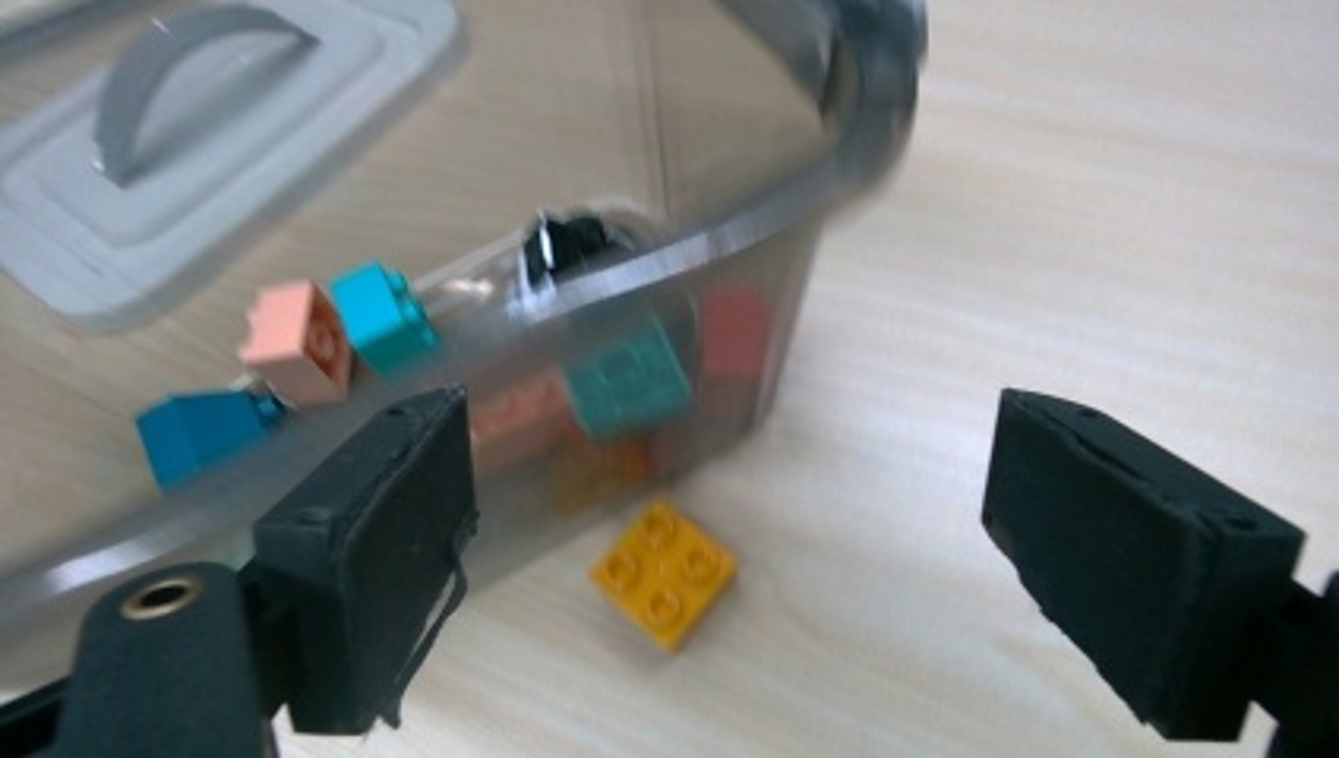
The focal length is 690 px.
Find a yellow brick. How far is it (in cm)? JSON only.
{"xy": [664, 570], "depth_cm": 19.8}
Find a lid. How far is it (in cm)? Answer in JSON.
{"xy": [203, 108], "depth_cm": 34.7}
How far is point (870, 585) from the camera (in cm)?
20.9
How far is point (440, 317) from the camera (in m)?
0.274
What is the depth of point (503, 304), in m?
0.274
